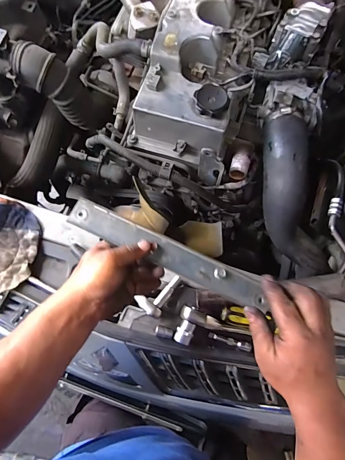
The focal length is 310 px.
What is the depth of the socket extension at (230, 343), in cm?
54.4
